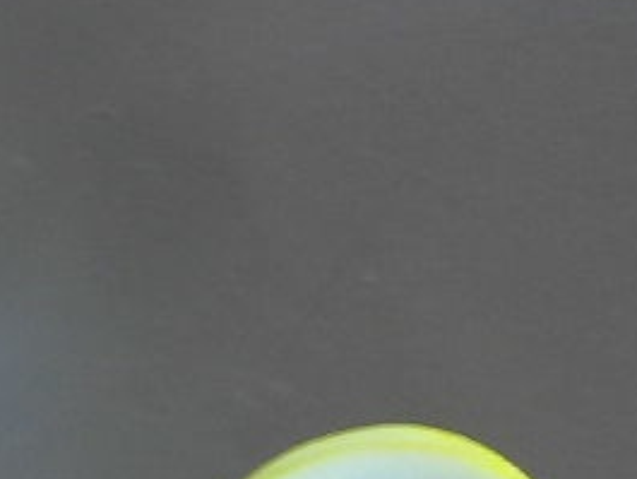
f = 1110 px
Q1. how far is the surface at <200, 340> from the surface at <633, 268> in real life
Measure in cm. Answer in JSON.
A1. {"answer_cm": 12.5}

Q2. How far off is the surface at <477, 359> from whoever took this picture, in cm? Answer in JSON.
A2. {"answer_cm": 31.6}

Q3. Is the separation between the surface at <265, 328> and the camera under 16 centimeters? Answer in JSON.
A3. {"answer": false}

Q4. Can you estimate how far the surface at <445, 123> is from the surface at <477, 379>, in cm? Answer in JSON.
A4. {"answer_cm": 7.3}

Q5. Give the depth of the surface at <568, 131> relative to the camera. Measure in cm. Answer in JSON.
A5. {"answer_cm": 31.4}

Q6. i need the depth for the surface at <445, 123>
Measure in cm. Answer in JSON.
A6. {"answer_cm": 31.9}

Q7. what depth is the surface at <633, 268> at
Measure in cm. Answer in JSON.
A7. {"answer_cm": 31.1}

